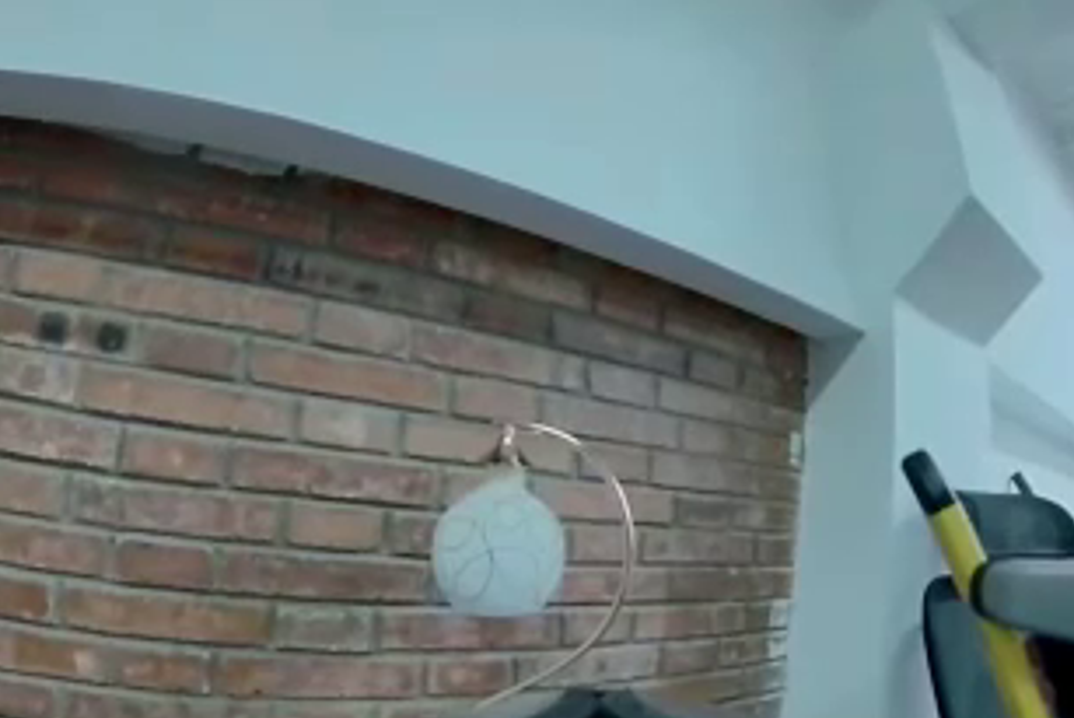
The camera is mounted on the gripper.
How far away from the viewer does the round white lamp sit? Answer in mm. 464mm
